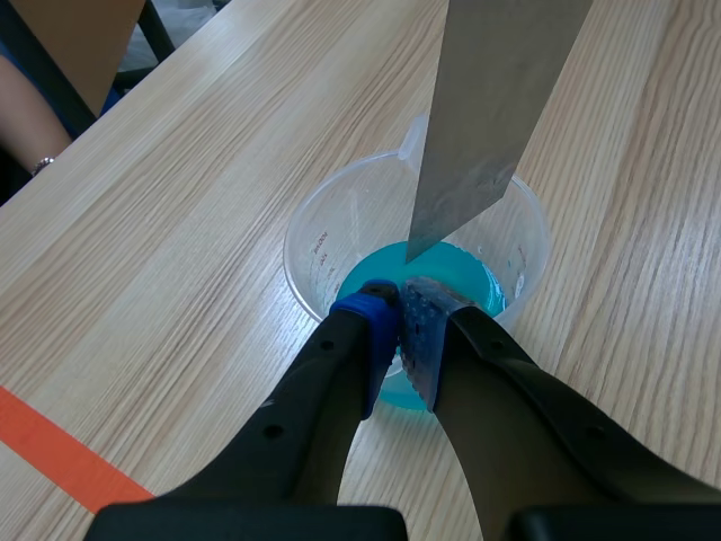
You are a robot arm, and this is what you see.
1. What's the as-the-crow-flies distance from the point at (491, 476) to the blue solution at pixel (450, 265), in centimetres? Number only.
14.1
2. So how far is the point at (403, 312) from the point at (433, 71), in centimetres? Number only.
29.3
3. Determine whether the blue solution at pixel (450, 265) is positioned at a distance of less than 10 cm from the camera. Answer yes or no.
No
4. Taking 21 cm as the threshold, is the point at (303, 126) beyond it from the camera? Answer yes or no.
Yes
5. So how far is the point at (303, 126) from the point at (525, 239), in centimetres? Number only.
22.4
